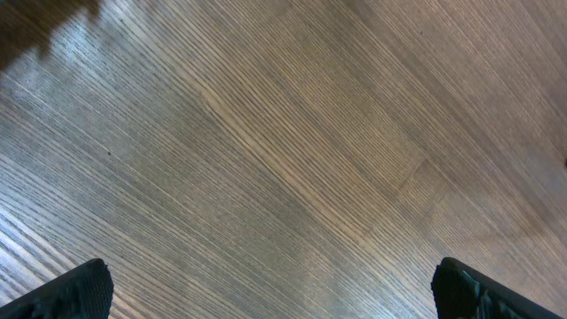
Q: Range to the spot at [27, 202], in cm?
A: 18.3 cm
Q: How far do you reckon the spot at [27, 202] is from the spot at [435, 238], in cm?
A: 29.7 cm
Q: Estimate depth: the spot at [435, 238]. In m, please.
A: 0.279 m
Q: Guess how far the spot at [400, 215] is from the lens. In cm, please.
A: 26.8 cm
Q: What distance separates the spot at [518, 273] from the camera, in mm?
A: 313 mm
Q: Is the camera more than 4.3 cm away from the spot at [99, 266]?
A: yes
